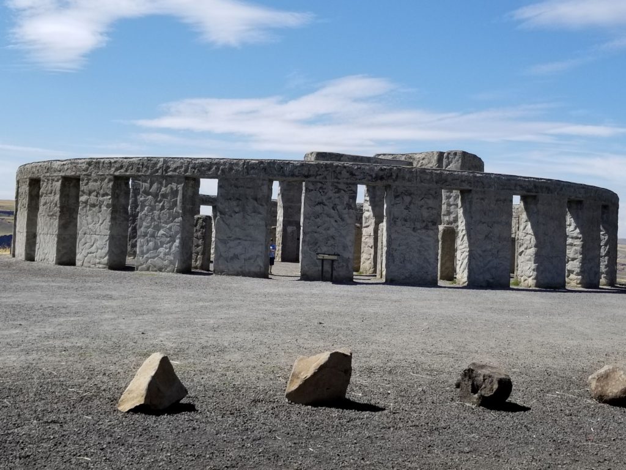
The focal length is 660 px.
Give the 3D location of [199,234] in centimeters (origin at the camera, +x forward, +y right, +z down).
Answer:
(1777, -305, -1)

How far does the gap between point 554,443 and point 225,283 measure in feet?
32.8

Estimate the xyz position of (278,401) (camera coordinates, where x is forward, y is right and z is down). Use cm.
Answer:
(491, -26, 124)

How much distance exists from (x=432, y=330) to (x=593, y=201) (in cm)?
1135

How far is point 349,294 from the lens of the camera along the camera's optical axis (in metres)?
12.5

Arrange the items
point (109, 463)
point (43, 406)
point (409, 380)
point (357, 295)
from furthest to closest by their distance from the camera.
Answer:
point (357, 295) → point (409, 380) → point (43, 406) → point (109, 463)

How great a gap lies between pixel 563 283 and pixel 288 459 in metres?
14.7

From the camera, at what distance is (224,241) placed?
15312 mm

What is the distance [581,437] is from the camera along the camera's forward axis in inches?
175

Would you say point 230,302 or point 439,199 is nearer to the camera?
point 230,302

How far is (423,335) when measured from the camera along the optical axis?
26.2 feet

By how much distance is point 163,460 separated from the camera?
12.2ft

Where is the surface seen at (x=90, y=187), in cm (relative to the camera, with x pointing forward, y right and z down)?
(1625, -549, -117)

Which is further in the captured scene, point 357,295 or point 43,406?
point 357,295

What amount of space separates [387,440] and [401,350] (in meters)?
2.84

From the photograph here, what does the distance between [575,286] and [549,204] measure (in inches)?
122

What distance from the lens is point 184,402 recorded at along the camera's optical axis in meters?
4.77

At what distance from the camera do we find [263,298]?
11.2m

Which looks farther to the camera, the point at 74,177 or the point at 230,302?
the point at 74,177

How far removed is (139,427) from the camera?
4.23 metres

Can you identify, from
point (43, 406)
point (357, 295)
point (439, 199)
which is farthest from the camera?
point (439, 199)

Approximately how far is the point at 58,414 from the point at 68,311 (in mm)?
4690

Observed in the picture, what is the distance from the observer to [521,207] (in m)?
17.0
